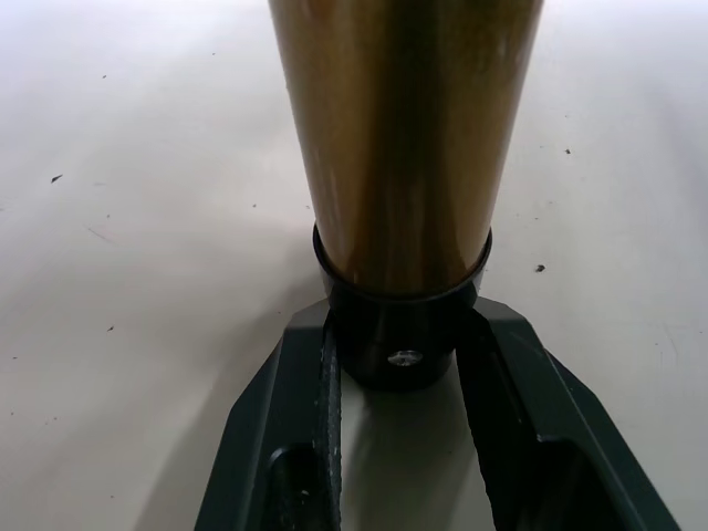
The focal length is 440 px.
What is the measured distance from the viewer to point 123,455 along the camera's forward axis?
0.09 m

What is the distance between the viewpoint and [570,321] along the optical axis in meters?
0.10

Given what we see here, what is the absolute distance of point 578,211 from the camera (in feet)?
0.42

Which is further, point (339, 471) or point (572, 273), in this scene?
point (572, 273)

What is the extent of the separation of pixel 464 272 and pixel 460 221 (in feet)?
0.04

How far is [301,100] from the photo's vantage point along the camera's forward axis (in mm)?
54

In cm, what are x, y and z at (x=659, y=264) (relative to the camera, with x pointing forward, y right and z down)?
(11.5, 8.0, 0.1)

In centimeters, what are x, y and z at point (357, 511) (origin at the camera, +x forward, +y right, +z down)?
(8.0, 0.0, 4.6)

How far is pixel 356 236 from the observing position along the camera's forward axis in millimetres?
62

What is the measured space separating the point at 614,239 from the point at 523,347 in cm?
7.1

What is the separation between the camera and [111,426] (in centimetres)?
8.9

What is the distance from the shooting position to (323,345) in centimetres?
7.4

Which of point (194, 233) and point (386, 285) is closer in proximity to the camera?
point (386, 285)

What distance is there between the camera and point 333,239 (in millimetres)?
67

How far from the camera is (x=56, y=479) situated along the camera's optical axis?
8.2 cm

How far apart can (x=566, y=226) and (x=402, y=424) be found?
0.248 feet

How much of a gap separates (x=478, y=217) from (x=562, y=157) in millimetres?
101

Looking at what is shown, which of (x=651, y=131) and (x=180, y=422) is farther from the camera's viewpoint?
(x=651, y=131)

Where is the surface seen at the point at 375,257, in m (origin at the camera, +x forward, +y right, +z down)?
(0.064, 0.003, -0.001)

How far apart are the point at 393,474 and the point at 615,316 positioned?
0.214ft

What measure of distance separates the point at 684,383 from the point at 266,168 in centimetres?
12.5

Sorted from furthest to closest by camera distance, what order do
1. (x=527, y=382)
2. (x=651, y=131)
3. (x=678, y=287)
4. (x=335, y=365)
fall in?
(x=651, y=131) > (x=678, y=287) > (x=335, y=365) > (x=527, y=382)

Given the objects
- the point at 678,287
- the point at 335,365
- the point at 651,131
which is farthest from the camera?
the point at 651,131
